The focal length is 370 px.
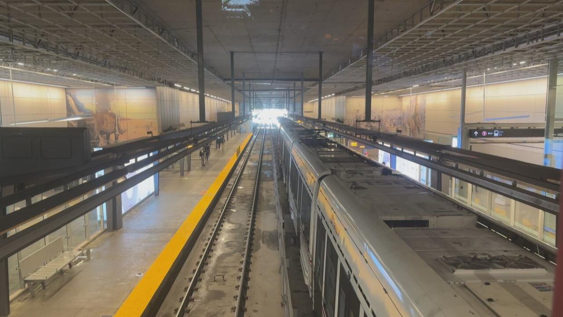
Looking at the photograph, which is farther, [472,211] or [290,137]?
[290,137]

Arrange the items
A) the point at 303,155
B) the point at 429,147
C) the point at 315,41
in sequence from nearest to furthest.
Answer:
the point at 429,147 < the point at 303,155 < the point at 315,41

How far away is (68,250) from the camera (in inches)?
389

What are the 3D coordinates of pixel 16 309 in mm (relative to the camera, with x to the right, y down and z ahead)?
(-5366, 3043, 7441)

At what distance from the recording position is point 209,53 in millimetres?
16531

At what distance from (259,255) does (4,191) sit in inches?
283

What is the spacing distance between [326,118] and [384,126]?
15239mm

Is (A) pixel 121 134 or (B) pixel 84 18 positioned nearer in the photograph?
(B) pixel 84 18

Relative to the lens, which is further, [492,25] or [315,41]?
[315,41]

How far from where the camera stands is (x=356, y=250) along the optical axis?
2.85 m

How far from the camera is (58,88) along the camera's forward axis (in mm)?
22391

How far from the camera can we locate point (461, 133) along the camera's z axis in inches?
488

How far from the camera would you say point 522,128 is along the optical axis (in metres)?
12.9

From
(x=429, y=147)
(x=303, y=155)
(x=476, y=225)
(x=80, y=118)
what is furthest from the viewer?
(x=80, y=118)

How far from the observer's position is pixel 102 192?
367 cm

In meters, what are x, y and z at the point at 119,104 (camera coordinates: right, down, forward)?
(-10.92, -3.61, 24.88)

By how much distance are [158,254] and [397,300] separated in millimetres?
9021

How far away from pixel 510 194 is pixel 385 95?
3433 cm

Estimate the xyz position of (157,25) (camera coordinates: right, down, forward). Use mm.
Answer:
(-3571, -3853, 10641)

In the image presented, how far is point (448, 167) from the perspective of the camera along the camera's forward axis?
4.39m

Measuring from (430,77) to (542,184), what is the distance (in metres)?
19.2

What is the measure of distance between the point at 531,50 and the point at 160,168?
11513 mm

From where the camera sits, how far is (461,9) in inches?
326
